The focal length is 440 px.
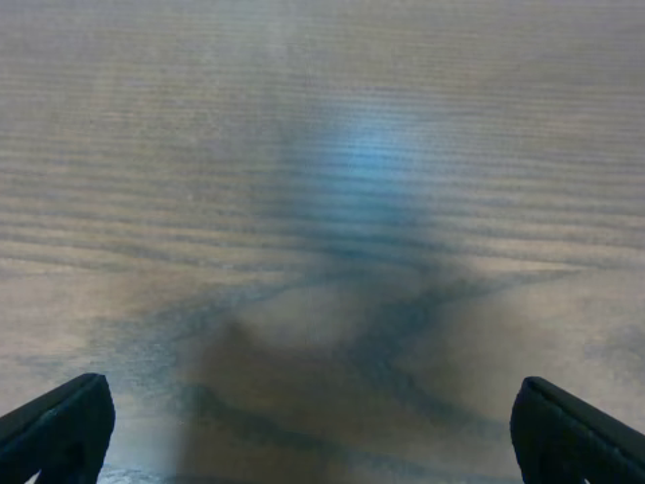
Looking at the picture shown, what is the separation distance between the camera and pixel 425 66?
230mm

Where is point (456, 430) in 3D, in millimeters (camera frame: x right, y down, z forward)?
(50, 70, 163)

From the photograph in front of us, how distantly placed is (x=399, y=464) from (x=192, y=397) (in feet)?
0.260

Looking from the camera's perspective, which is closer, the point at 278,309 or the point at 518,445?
the point at 518,445

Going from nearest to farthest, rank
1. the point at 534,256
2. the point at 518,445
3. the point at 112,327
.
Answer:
the point at 518,445, the point at 112,327, the point at 534,256

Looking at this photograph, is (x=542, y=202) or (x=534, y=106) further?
(x=534, y=106)

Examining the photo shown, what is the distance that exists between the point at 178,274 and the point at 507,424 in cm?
14.1

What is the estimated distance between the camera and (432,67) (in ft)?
0.754

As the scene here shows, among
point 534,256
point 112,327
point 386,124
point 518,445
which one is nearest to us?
point 518,445

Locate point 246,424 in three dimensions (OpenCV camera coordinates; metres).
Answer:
(-0.028, 0.067, 0.158)

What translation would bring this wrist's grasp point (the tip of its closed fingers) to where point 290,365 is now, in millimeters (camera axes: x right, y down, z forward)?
(-8, 13, 72)

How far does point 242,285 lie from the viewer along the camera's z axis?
178 mm

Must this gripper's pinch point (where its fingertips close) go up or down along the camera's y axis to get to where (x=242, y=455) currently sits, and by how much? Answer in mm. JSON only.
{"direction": "down", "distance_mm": 42}

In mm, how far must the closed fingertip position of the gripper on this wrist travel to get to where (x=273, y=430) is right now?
73

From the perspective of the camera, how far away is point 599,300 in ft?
0.614

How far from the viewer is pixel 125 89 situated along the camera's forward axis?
21.1 cm

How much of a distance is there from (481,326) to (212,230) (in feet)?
0.389

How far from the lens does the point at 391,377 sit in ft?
0.553

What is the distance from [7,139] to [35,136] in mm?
13

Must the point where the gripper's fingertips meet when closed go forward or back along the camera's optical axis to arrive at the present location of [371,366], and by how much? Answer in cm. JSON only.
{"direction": "forward", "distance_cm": 7.4}

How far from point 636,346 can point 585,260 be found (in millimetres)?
39

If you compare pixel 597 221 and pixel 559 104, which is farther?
pixel 559 104

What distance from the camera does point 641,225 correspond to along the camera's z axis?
0.203 m

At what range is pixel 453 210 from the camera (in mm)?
198

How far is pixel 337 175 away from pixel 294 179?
0.065 ft

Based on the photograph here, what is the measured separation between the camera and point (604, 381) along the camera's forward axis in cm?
17.4

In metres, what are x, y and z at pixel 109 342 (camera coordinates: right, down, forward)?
(-0.082, 0.039, 0.165)
